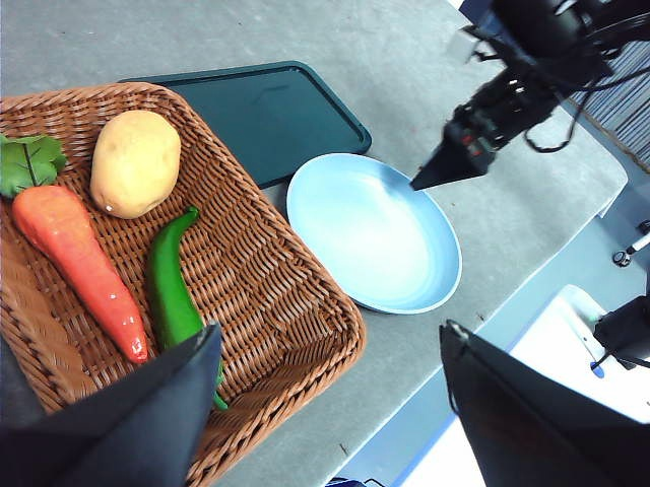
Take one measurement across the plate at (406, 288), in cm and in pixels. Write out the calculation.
Real size ≈ 20.0 cm
Edge pixels: (316, 157), (438, 305)
Size in pixels = √((438 - 316)² + (305 - 157)²) = 192 px
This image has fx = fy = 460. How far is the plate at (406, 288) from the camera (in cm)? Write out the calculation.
Distance = focal length × real size / size in pixels = 460 × 20.0 / 192 = 47.9 cm
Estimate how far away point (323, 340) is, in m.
0.339
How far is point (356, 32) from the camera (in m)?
0.759
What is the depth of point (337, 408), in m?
0.360
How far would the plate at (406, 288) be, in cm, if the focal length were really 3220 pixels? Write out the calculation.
Distance = focal length × real size / size in pixels = 3220 × 20.0 / 192 = 335.4 cm
